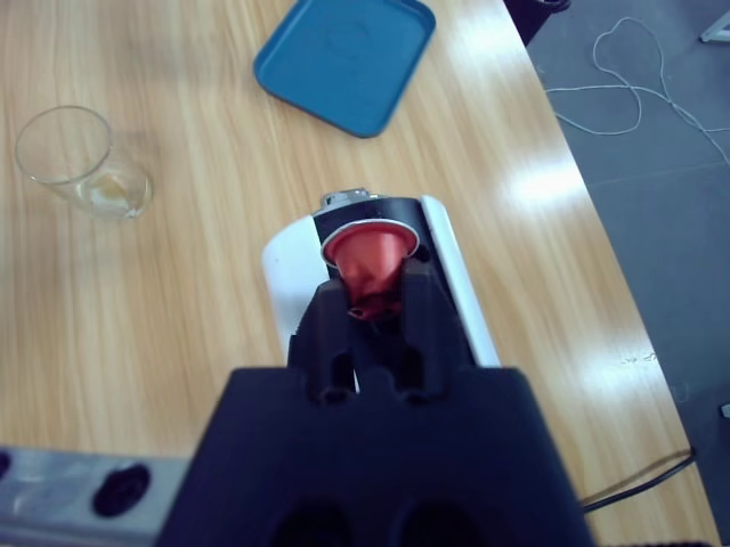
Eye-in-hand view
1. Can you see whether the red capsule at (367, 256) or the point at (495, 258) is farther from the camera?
point at (495, 258)
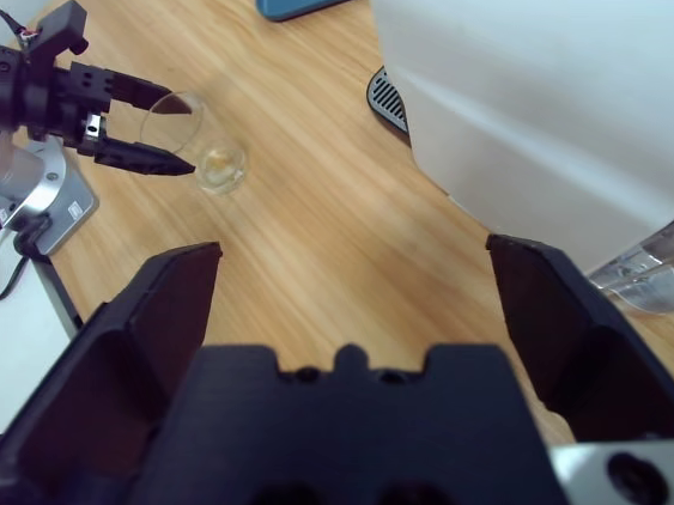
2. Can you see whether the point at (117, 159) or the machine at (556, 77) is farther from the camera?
point at (117, 159)
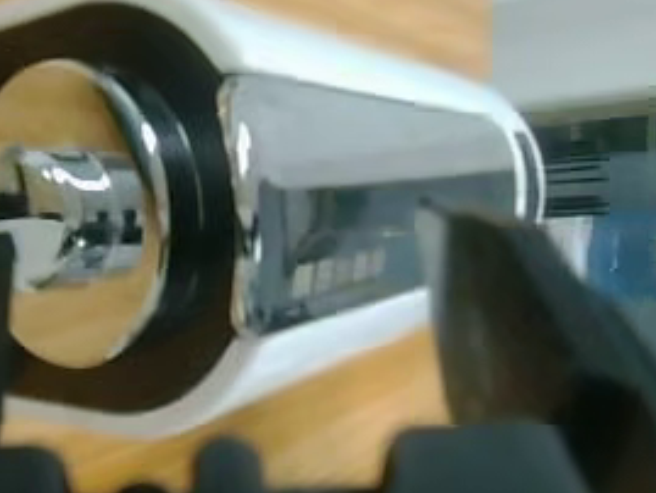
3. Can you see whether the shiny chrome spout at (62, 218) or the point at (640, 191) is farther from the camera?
point at (640, 191)
